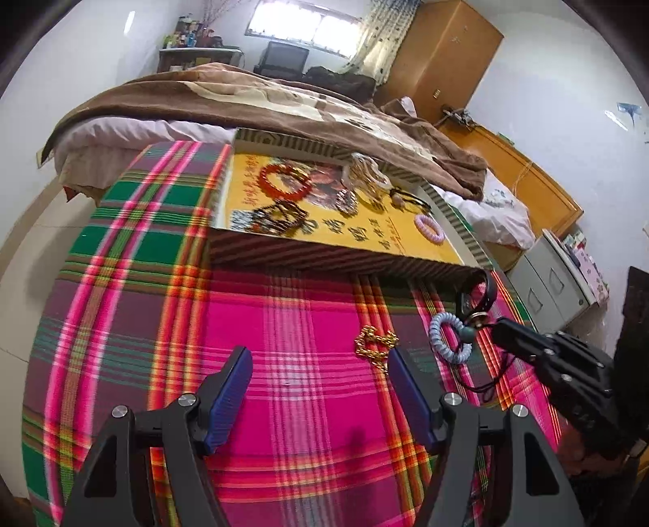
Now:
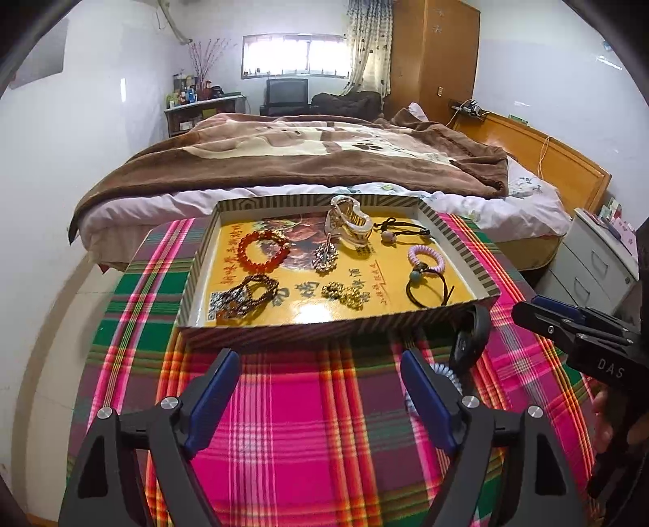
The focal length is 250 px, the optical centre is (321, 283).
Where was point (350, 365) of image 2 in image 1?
[381, 301]
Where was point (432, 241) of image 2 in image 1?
[430, 216]
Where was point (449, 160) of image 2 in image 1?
[432, 157]
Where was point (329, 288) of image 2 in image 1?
[353, 230]
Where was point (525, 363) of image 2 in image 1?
hidden
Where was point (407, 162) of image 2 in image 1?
[396, 148]
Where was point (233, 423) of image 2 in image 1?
[271, 353]
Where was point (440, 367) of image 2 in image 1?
[453, 317]
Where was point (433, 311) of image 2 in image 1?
[451, 265]
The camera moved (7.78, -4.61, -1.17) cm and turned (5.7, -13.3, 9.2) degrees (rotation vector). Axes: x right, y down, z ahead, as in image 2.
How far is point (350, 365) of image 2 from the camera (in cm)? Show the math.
Match in image 1: (381, 301)
Lens distortion: small
Without the rotation = (381, 301) rotated by (-5.7, 13.3, -9.2) degrees = (453, 313)
Disparity in x = 453 - 350 = 103 px
Pixels from centre = 453 - 321 = 132 px
Depth = (focal length * move right - pixels from centre * move ahead) / disparity = (250 * 7.78 - 132 * (-1.17)) / 103 = (1945 - (-154.44)) / 103 = 2099.44 / 103 = 20.4 cm
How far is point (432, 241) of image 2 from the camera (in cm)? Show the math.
Match in image 1: (430, 216)
Lens distortion: too large to triangulate
Depth ≈ 34.5 cm
